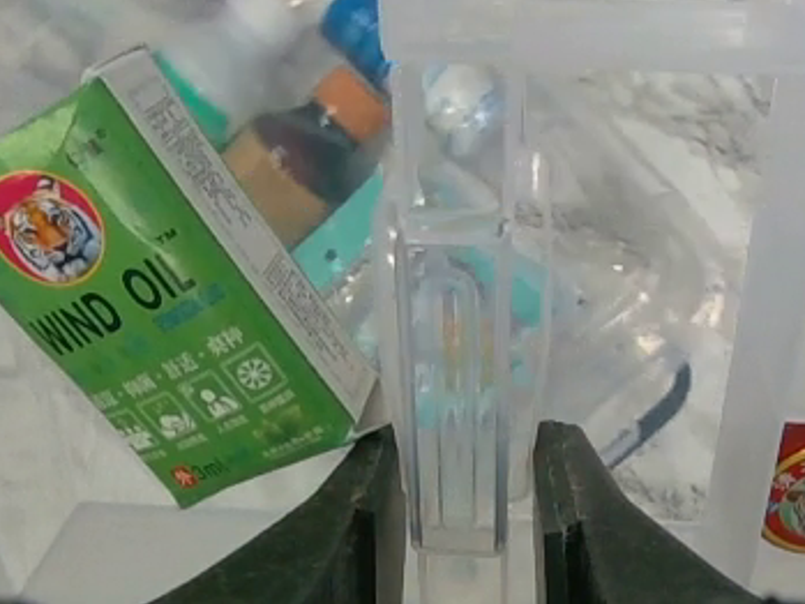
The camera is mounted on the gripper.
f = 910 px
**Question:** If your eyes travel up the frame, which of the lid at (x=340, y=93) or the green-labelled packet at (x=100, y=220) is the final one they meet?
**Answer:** the lid

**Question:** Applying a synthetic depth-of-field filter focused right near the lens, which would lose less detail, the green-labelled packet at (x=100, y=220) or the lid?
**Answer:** the green-labelled packet

